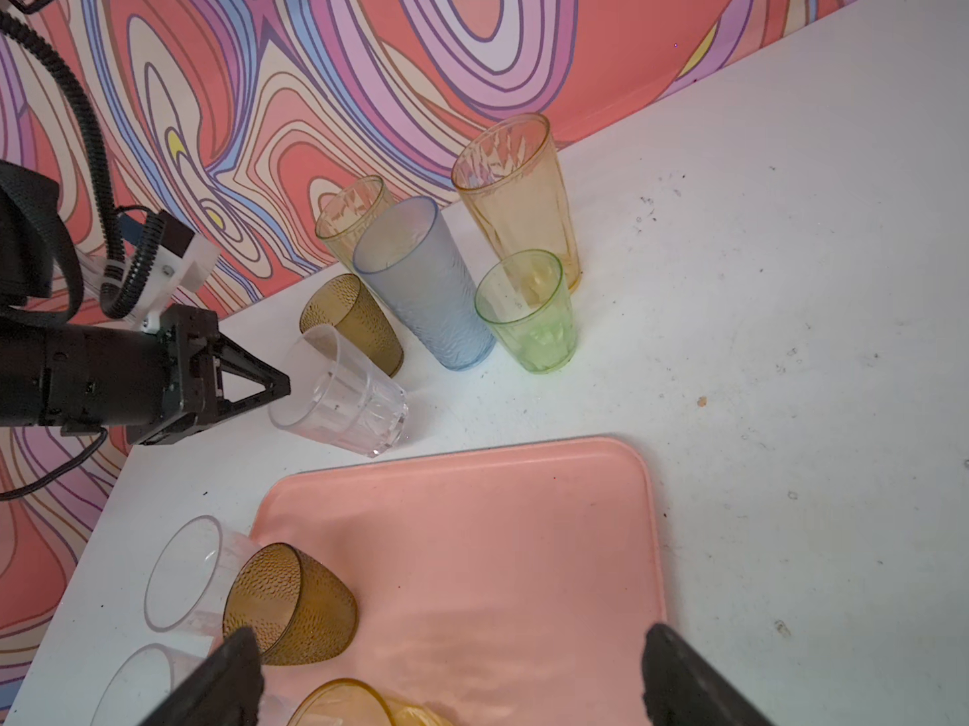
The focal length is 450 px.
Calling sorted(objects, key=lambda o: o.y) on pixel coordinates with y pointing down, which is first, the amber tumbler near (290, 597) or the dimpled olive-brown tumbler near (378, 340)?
The dimpled olive-brown tumbler.
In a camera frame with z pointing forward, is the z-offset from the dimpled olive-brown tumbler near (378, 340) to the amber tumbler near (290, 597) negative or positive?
Negative.
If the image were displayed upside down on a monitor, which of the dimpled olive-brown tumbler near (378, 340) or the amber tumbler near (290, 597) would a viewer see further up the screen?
The amber tumbler.
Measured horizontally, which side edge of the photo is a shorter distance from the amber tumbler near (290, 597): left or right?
Left.
